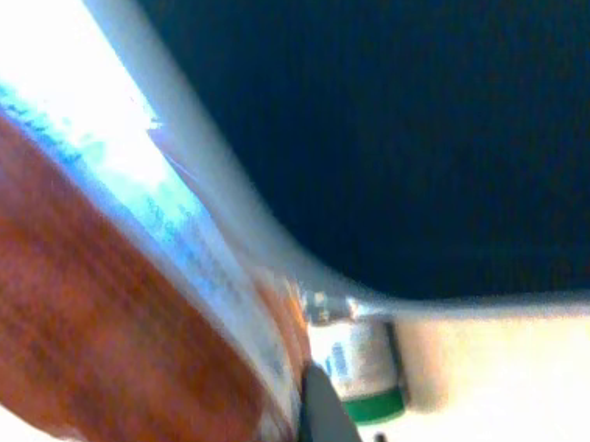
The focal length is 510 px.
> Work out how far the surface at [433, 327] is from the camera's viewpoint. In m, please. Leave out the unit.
0.244
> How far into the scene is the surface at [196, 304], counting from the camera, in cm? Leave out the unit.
6.0
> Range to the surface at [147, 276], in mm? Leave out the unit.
57
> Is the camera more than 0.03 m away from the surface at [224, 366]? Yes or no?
yes
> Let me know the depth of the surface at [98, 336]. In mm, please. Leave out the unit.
56
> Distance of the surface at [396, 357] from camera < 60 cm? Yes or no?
yes
